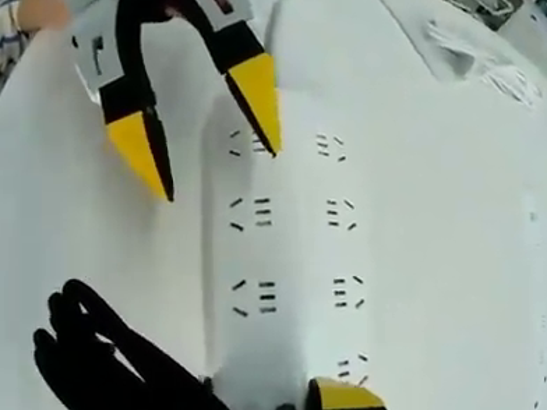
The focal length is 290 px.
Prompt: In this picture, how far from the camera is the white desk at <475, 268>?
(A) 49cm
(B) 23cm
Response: (B)

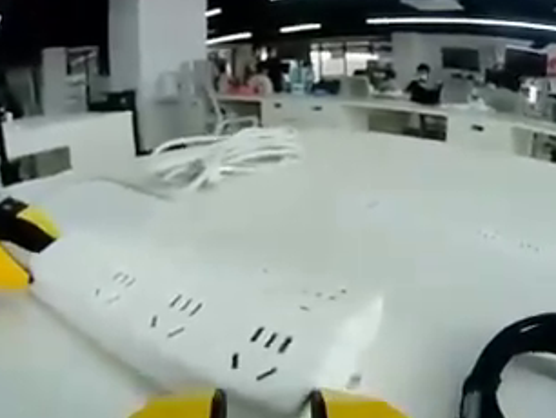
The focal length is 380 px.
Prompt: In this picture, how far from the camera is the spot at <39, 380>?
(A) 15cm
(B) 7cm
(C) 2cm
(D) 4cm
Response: (A)

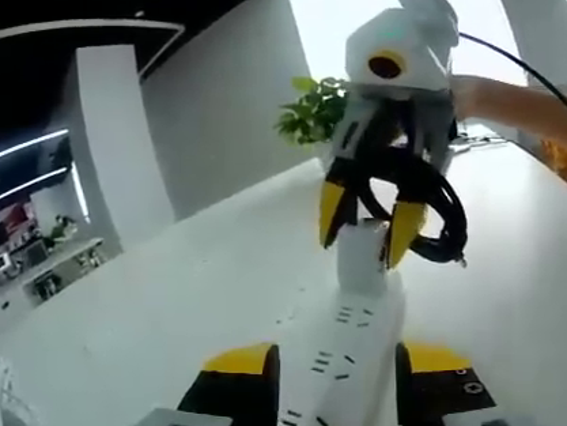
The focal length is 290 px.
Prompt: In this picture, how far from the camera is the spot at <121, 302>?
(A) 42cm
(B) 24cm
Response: (A)

